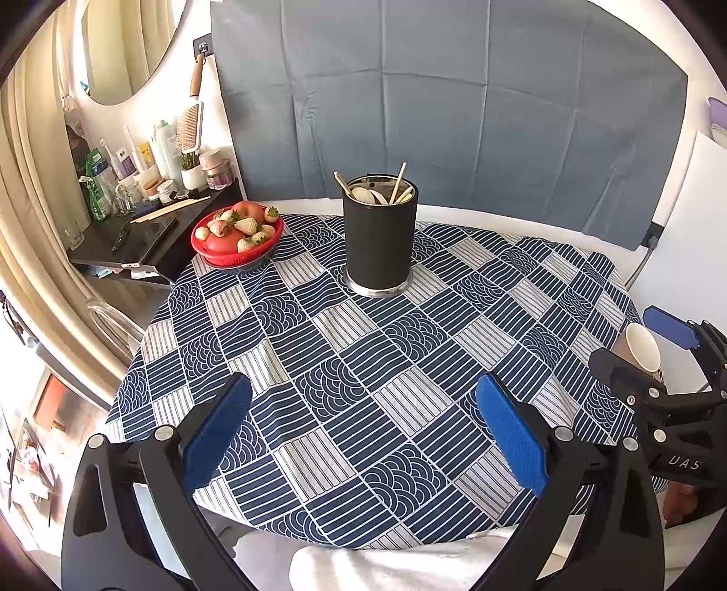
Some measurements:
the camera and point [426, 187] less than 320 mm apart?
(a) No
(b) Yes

a

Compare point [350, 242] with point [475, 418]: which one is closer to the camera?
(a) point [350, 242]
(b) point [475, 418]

b

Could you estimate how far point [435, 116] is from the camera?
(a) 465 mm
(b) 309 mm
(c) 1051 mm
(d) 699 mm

a

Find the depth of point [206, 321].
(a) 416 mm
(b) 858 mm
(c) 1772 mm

a

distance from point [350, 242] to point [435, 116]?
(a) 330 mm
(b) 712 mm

a

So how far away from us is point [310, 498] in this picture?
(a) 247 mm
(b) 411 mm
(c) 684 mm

a

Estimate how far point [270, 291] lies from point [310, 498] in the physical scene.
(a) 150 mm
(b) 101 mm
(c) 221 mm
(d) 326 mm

d

